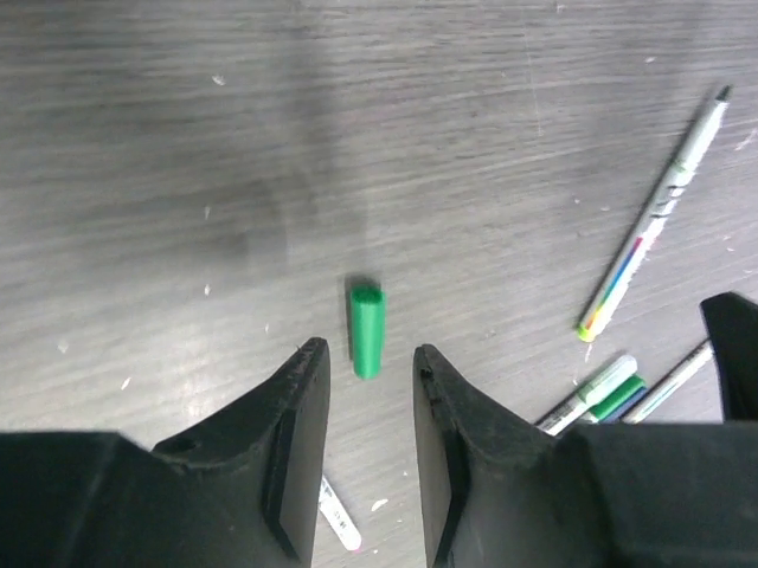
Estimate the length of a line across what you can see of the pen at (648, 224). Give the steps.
True size ≈ 13.3 cm
Edges: (582, 339), (729, 87)
Size in pixels = sqrt((729 - 582)^2 + (339 - 87)^2) = 292 px
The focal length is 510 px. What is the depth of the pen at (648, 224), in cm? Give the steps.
Distance = focal length * true size / size in pixels = 510 * 13.3 / 292 = 23.2 cm
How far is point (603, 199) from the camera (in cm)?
22.3
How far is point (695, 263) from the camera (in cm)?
30.0
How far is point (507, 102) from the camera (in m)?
0.167
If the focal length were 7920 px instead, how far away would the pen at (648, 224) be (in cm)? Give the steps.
Distance = focal length * true size / size in pixels = 7920 * 13.3 / 292 = 360.7 cm
